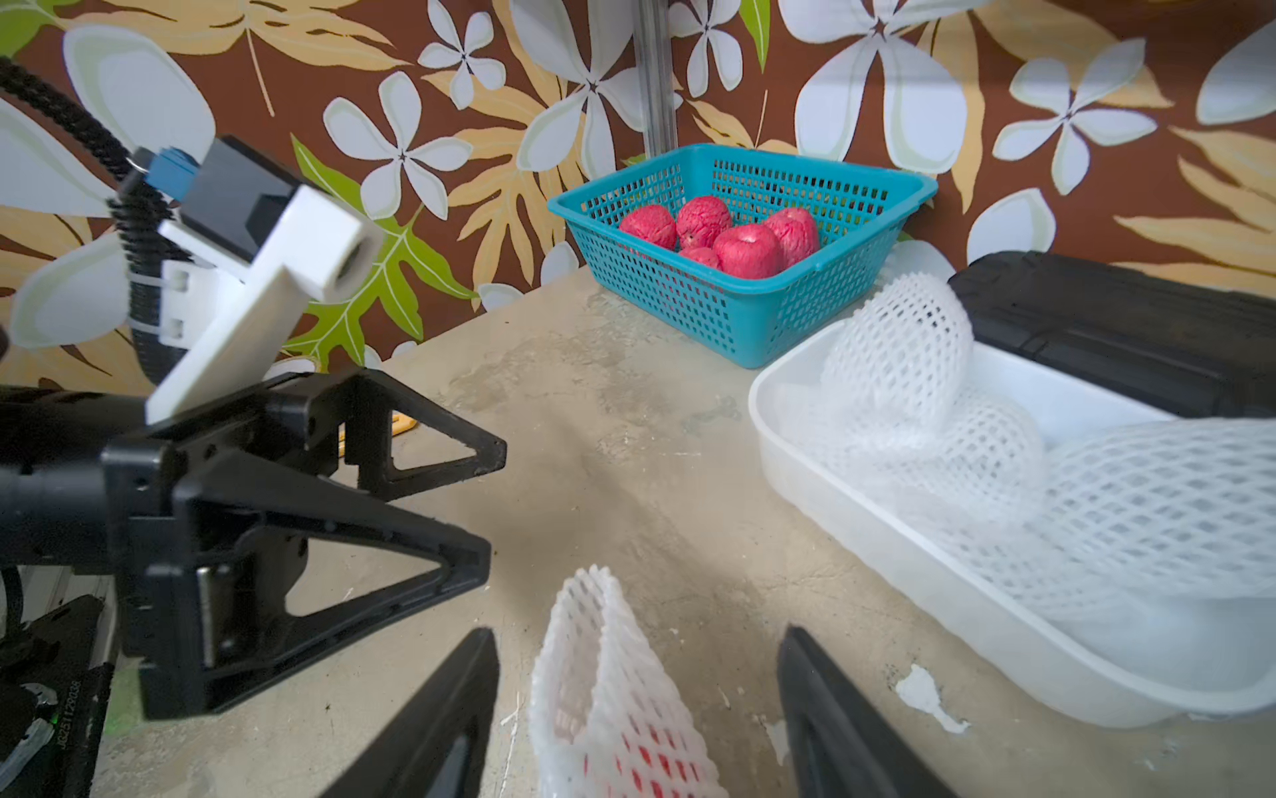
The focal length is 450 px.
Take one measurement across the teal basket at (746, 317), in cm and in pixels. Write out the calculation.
Real size ≈ 33.1 cm
Opposite edges: (573, 233), (875, 276)
Size in the image = √((875 − 573)² + (276 − 233)²) = 305 px
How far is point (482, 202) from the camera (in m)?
0.590
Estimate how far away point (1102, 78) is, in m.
0.329
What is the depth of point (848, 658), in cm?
24.1
